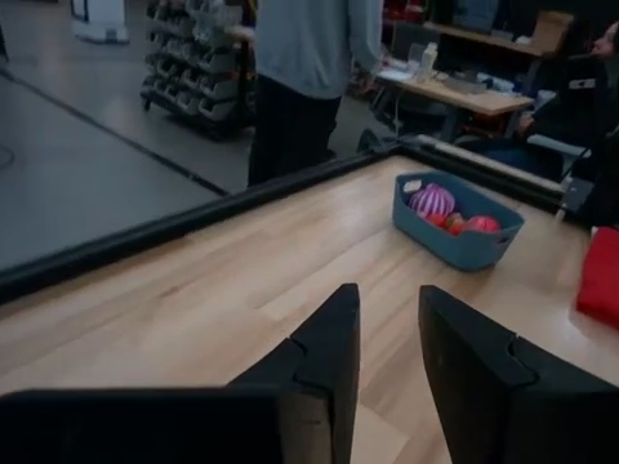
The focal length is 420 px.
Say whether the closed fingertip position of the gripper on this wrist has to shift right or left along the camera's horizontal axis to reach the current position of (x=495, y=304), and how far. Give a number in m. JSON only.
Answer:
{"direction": "right", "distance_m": 0.172}

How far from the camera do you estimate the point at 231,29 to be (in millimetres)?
2678

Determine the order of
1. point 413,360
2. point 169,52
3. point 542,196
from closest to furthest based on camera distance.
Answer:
point 413,360 → point 542,196 → point 169,52

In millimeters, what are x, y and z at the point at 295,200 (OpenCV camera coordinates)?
(-16, -42, 561)

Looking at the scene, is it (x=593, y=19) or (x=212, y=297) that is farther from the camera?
(x=593, y=19)

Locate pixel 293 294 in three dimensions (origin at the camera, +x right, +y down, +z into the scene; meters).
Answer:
(-0.014, 0.058, 0.389)

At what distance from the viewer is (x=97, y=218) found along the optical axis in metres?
1.912

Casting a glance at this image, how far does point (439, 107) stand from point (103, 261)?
112.33 inches

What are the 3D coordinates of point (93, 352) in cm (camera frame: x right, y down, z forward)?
(-15.0, 8.4, 30.6)

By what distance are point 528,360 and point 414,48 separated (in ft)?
8.008

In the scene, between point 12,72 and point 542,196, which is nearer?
point 542,196

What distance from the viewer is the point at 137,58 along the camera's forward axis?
4.582 meters

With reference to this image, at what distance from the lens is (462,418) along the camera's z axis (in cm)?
7.4

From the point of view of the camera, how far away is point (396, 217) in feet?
1.720

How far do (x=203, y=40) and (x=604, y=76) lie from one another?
2.753m

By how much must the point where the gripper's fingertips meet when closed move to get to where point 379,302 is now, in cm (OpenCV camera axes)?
(4.7, 4.7, 28.8)

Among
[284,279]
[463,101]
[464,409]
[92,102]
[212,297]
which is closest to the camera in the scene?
[464,409]

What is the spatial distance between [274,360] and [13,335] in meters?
0.320

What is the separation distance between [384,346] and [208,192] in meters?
2.048

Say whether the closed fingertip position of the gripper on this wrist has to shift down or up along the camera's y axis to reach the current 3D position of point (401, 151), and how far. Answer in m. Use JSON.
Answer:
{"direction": "up", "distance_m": 0.177}

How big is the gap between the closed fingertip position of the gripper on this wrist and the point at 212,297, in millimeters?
288

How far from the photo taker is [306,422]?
0.043 metres

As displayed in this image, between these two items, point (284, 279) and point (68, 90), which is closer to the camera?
point (284, 279)

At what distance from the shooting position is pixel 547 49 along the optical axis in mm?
3344

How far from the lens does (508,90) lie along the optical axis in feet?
7.432

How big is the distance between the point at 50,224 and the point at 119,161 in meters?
0.710

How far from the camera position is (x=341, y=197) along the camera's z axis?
590 millimetres
